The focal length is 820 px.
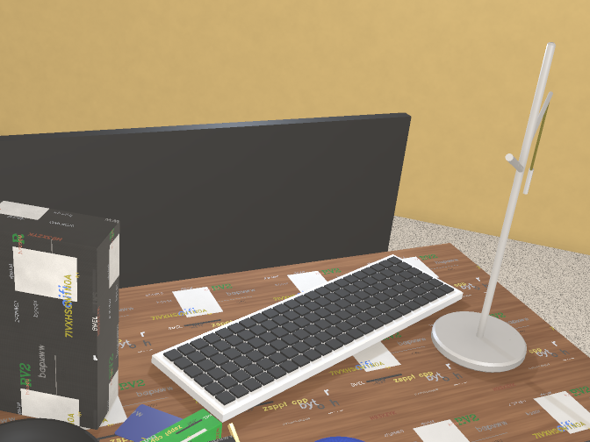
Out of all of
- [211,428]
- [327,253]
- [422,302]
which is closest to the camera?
[211,428]

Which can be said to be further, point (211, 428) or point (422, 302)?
point (422, 302)

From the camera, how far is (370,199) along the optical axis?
4.743 feet

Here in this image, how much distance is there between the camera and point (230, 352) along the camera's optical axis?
96.6 centimetres

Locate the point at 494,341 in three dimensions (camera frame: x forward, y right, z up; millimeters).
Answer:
(1050, 254, -154)

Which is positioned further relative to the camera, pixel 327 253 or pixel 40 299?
pixel 327 253

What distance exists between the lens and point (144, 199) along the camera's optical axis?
1257mm

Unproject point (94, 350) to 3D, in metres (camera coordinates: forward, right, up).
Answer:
(0.805, -0.196, -0.127)

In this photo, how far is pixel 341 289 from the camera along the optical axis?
3.670ft

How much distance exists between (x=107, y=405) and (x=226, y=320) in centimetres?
22.6

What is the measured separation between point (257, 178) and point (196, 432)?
63.8cm

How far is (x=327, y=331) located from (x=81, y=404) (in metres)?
0.322

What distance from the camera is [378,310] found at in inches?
42.54

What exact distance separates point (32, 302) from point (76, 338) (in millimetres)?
55

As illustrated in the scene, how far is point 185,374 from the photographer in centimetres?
92.4

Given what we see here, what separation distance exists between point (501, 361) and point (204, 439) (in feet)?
1.400

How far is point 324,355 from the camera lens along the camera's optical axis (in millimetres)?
984

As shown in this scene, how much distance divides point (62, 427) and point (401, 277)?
53.8 centimetres

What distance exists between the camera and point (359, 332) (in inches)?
40.55

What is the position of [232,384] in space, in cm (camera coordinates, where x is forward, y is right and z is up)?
(91.2, -7.0, -18.1)

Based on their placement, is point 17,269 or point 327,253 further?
point 327,253

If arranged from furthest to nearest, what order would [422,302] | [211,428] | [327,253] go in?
[327,253] > [422,302] > [211,428]

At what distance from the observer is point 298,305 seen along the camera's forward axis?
1.074 meters
